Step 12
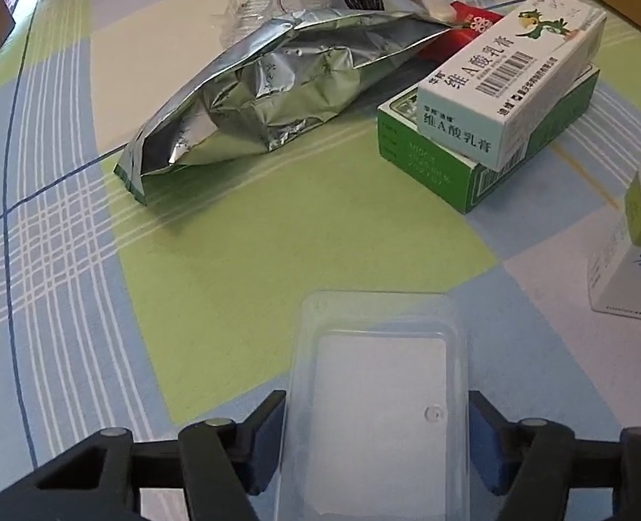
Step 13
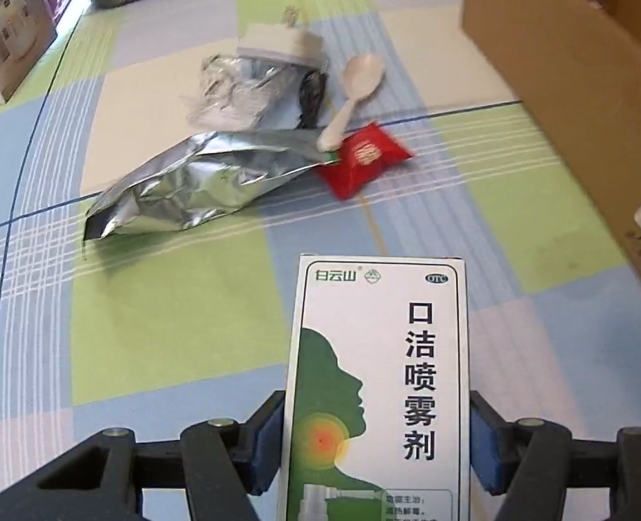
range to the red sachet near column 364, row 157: 33.0 centimetres
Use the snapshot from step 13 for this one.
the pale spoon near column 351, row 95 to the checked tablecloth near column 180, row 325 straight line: 22.7 centimetres
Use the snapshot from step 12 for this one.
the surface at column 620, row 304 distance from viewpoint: 16.5 centimetres
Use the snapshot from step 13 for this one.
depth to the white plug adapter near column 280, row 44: 36.3 centimetres
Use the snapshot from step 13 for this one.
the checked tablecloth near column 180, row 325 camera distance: 29.2 centimetres
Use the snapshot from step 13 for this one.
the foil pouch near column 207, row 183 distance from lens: 30.9 centimetres
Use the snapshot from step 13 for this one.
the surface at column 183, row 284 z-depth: 30.9 centimetres
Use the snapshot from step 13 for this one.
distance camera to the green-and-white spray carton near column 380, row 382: 13.5 centimetres
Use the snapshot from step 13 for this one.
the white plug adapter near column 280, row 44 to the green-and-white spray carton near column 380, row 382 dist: 31.4 centimetres
